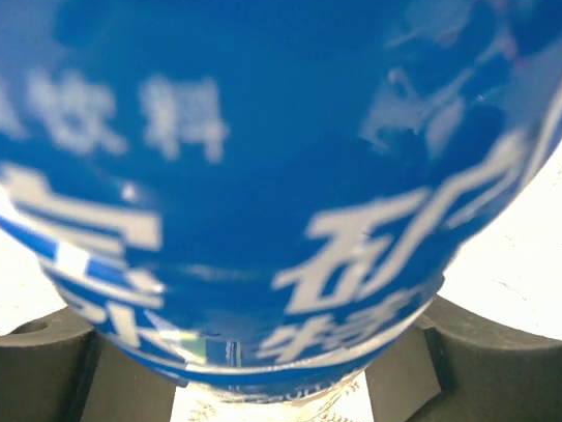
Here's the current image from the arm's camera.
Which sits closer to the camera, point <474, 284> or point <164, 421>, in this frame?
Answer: point <164, 421>
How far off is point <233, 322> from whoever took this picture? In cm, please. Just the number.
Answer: 5.9
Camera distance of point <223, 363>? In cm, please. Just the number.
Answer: 6.6
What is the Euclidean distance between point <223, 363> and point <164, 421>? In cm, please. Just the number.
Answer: 6.3
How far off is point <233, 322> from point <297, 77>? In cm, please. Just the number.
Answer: 3.6
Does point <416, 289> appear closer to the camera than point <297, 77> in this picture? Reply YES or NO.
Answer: NO
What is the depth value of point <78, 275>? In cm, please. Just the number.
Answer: 5.5
